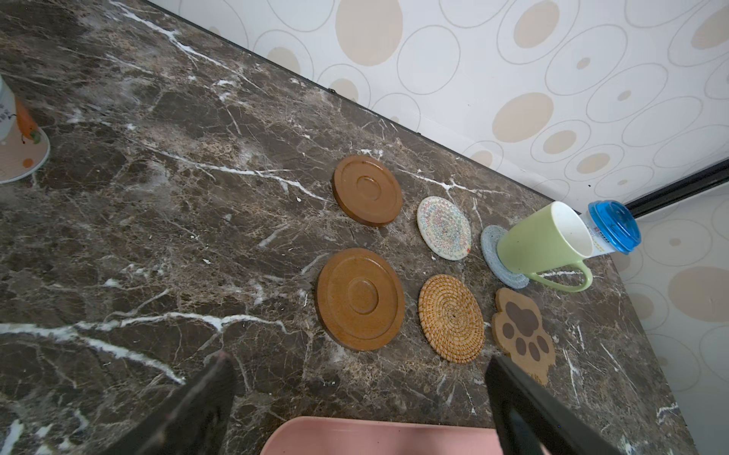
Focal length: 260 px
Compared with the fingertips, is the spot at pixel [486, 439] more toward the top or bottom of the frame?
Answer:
bottom
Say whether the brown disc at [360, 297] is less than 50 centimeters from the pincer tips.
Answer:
yes
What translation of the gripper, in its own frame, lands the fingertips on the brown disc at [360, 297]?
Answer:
right 0.2 centimeters; down 11.2 centimeters; forward 16.8 centimeters
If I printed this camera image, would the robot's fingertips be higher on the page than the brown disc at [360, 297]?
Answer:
no
